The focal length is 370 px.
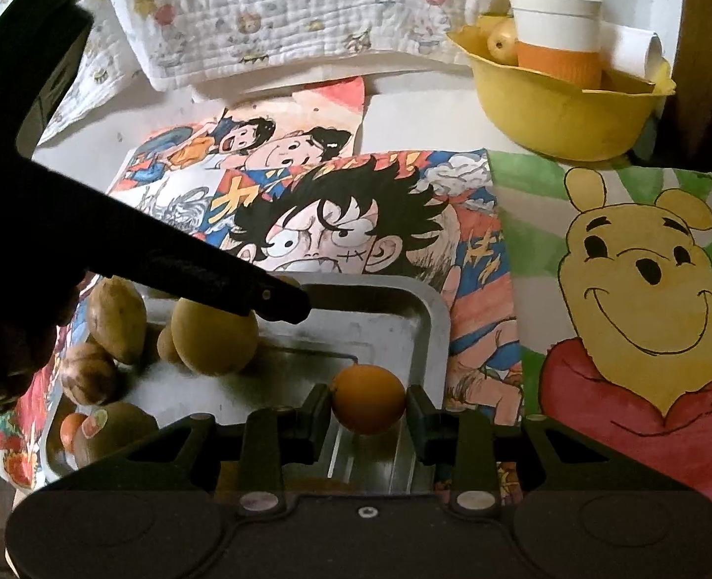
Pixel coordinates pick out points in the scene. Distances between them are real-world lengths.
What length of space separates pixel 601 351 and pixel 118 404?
0.297 metres

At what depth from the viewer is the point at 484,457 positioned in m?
0.069

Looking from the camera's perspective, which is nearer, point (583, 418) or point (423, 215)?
point (583, 418)

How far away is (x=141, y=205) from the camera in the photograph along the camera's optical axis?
0.378 m

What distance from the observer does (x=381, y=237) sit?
0.274 meters

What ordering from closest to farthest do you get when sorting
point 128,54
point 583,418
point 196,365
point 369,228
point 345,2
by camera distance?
point 583,418 < point 196,365 < point 369,228 < point 345,2 < point 128,54

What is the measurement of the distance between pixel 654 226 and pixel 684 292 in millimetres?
66

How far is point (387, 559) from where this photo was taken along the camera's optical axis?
0.136 feet

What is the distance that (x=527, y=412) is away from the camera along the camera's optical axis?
17.3 cm

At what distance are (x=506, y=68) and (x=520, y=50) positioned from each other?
0.072 m

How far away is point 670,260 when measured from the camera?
8.10 inches

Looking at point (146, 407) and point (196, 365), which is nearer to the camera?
point (196, 365)

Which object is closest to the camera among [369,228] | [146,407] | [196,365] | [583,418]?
[583,418]

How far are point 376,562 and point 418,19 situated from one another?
0.438 meters

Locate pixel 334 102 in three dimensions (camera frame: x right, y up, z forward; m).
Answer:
(-0.028, 0.231, 0.417)

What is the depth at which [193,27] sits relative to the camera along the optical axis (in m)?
0.322

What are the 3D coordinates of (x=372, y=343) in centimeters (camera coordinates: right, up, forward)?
(1.0, -3.3, 22.2)

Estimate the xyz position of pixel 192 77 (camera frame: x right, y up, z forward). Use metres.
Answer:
(-0.199, 0.258, 0.364)

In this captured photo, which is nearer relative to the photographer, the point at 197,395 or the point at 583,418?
the point at 583,418

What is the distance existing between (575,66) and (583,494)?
1.022 feet

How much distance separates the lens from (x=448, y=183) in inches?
11.68

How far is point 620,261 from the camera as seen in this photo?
219mm

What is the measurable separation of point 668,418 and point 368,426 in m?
0.182
